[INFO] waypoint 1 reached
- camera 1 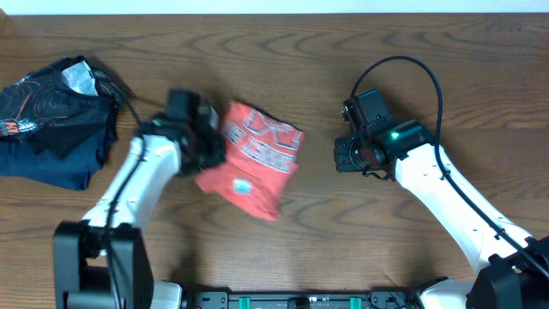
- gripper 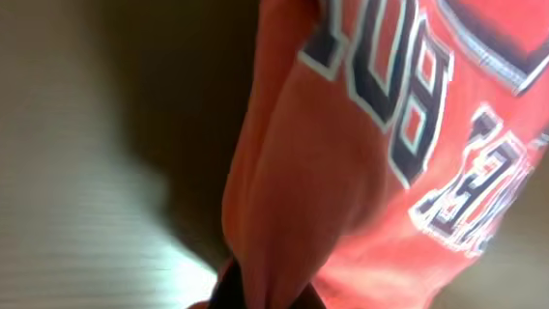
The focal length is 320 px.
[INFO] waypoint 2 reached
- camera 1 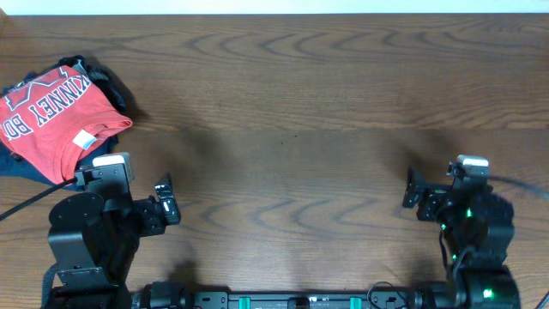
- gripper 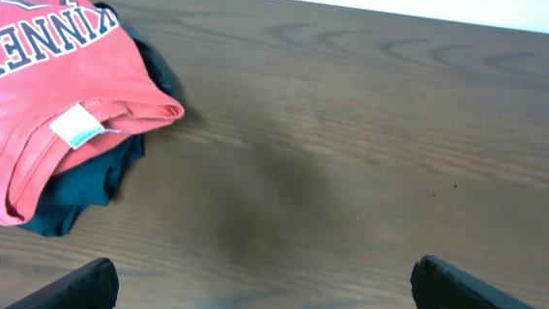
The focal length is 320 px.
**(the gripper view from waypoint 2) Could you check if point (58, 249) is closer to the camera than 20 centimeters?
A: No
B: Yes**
A

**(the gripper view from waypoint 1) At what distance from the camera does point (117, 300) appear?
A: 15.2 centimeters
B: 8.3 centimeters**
A

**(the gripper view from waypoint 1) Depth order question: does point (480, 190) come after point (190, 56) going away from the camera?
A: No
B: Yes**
B

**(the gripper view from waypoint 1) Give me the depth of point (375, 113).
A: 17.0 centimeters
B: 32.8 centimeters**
A

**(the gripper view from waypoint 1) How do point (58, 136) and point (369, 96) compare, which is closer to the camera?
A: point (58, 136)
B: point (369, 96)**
A

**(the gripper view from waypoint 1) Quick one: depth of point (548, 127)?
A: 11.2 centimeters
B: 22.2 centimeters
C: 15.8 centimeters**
B

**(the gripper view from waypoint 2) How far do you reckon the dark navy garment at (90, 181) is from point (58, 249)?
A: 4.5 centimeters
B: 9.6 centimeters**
B

